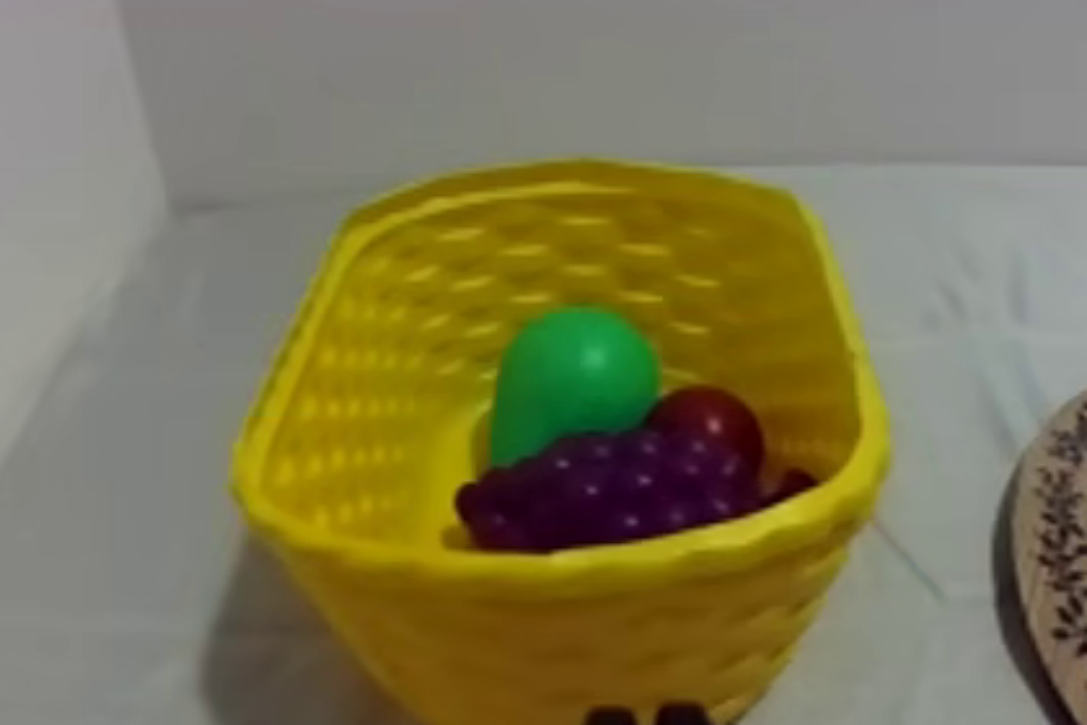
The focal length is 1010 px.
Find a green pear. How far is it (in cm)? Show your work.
Pixel: (575, 374)
Opposite edges: (494, 399), (652, 350)
Size in pixels = √((652 − 494)² + (399 − 350)²) = 165 px
Real size ≈ 6.5 cm
Distance from the camera = focal length × real size ÷ size in pixels = 1010 × 6.5 ÷ 165 = 39.8 cm
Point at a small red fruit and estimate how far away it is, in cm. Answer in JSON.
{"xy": [710, 423], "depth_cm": 36.9}
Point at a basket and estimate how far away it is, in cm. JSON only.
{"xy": [552, 630], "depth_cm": 25.5}
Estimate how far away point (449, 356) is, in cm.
43.1
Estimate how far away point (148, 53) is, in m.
0.59
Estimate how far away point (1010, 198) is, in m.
0.60
